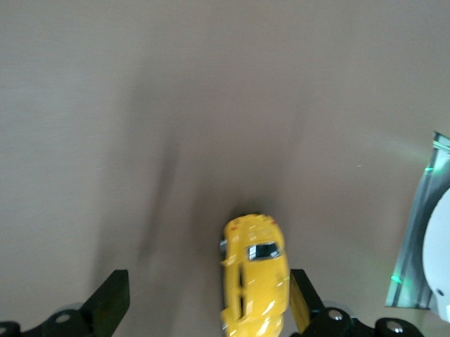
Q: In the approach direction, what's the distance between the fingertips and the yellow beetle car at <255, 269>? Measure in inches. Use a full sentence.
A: Projected onto the approach axis, the distance from the fingertips to the yellow beetle car at <255, 269> comes to 0.6 in.
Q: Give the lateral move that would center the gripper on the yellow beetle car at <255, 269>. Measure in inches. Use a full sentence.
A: To line the gripper up with the yellow beetle car at <255, 269>, it needs to move 1.1 in to the right.
